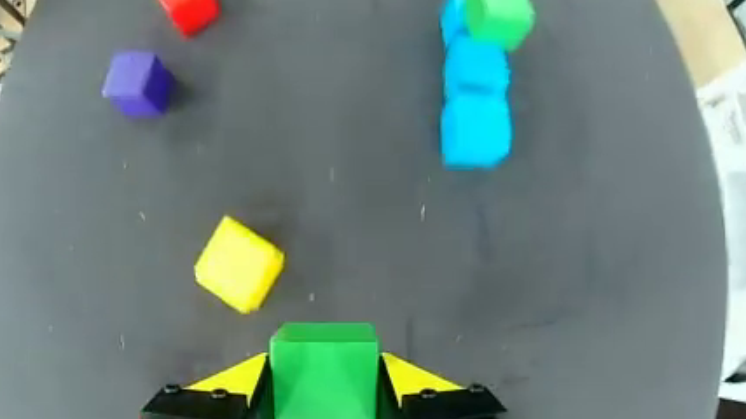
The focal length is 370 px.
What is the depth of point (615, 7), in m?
0.226
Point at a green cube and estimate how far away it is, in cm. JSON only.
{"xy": [498, 6], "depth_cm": 15.4}
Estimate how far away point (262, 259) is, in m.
0.166
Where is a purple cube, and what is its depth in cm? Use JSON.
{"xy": [138, 81], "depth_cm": 17.7}
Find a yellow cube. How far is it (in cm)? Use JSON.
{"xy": [240, 264], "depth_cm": 16.5}
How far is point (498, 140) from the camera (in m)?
0.177
